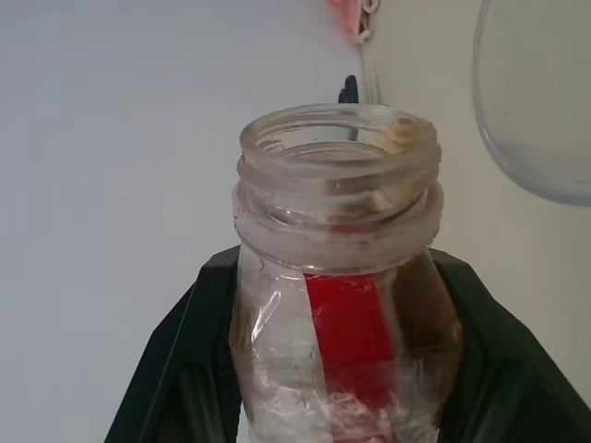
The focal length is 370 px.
In the comparison between the surface at (188, 320) and the surface at (366, 21), the closer to the camera is the surface at (188, 320).
The real-world distance between the surface at (254, 362) and the surface at (244, 383) is approximately 0.6cm.
The camera is separated from the surface at (375, 282) by 6.2cm.
The estimated depth of the surface at (325, 251) from the camera is 6.2cm.
The surface at (375, 282) and the surface at (188, 320) sit about 3.4cm from each other.
The estimated depth of the surface at (254, 362) from the camera is 6.4cm.
